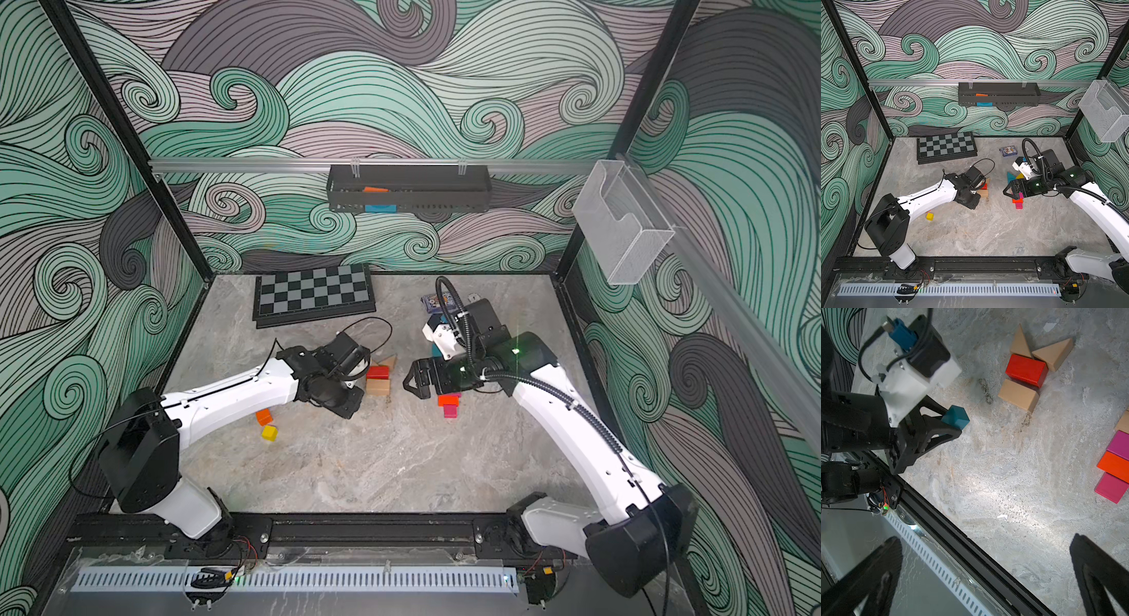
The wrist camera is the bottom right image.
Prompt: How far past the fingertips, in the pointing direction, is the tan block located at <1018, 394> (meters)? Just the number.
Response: 0.234

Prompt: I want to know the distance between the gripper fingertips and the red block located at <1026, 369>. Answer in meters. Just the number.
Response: 0.269

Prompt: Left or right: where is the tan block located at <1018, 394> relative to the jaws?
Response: right

